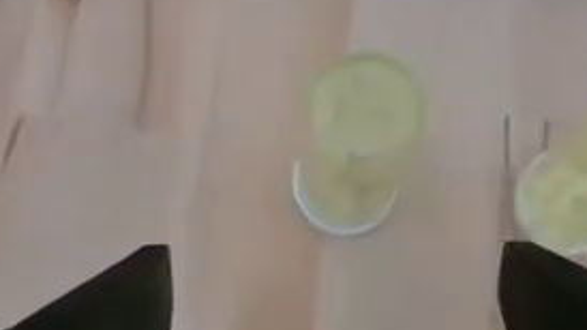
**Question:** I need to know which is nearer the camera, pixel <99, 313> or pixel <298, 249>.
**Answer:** Pixel <99, 313>.

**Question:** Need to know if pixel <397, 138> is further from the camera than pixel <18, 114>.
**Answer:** Nope.

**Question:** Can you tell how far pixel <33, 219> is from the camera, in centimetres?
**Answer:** 18 centimetres.

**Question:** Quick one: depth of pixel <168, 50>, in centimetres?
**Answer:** 19 centimetres.

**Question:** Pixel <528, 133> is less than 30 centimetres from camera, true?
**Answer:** Yep.

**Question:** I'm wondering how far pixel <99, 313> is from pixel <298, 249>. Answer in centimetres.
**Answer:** 10 centimetres.

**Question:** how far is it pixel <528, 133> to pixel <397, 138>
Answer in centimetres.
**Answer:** 8 centimetres.

